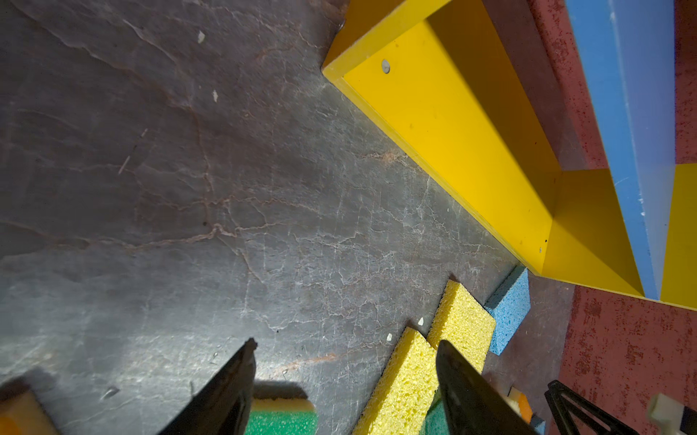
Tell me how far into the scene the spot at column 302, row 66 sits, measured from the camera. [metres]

0.172 m.

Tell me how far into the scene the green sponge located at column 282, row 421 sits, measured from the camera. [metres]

0.158 m.

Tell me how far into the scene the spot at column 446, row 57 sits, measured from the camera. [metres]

0.242 m.

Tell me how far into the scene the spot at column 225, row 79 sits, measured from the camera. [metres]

0.145 m.

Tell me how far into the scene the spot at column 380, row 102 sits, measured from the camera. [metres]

0.199 m.

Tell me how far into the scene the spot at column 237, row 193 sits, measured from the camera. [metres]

0.152 m.

